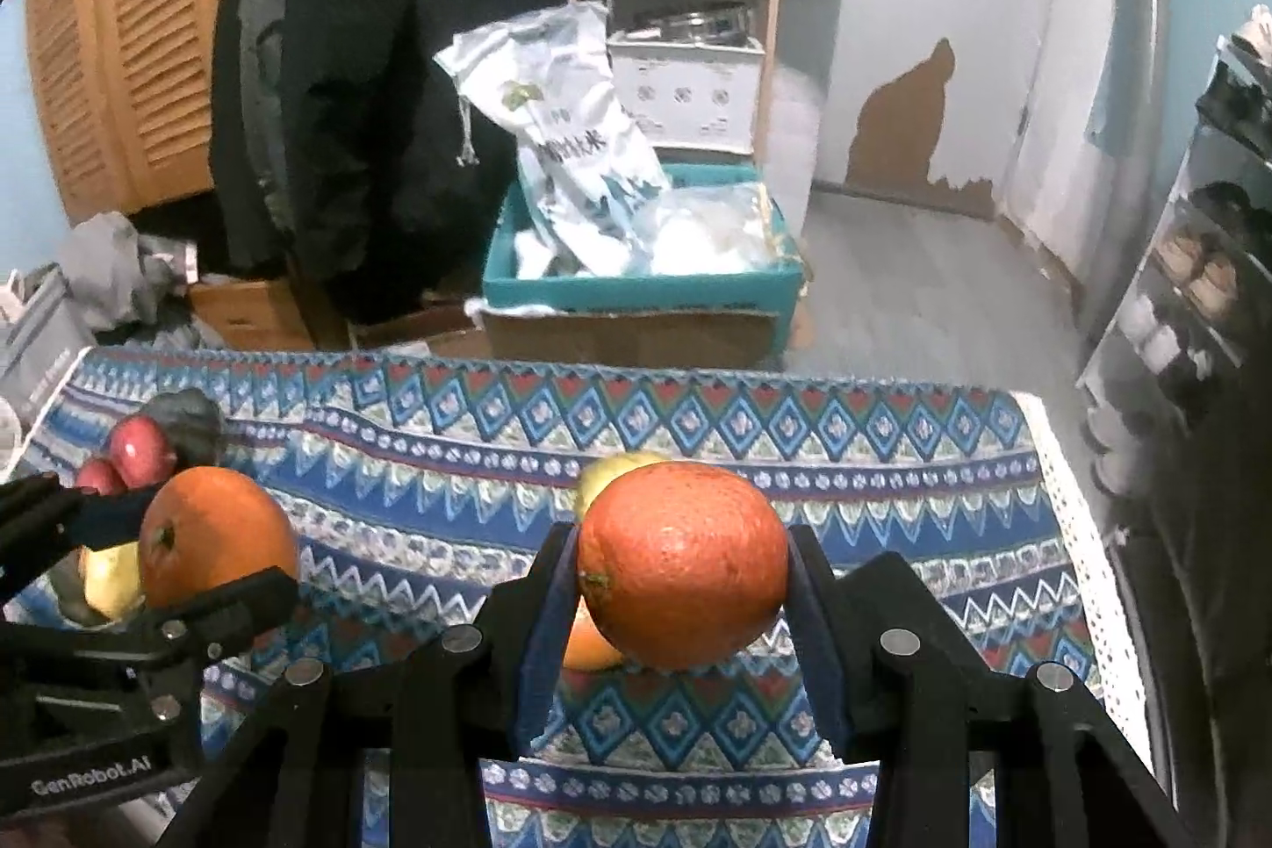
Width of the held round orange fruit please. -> Around 4.2 cm
